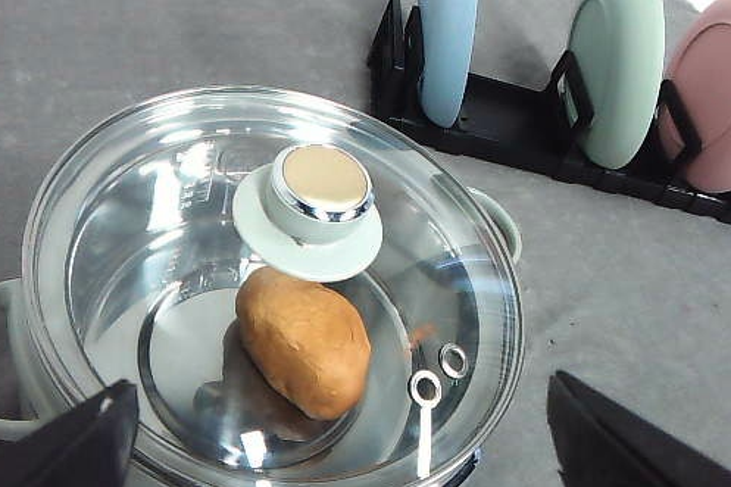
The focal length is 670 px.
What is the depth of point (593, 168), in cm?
66.9
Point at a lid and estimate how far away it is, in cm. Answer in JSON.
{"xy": [138, 259], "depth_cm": 38.1}
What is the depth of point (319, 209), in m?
0.278
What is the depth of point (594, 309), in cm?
57.4
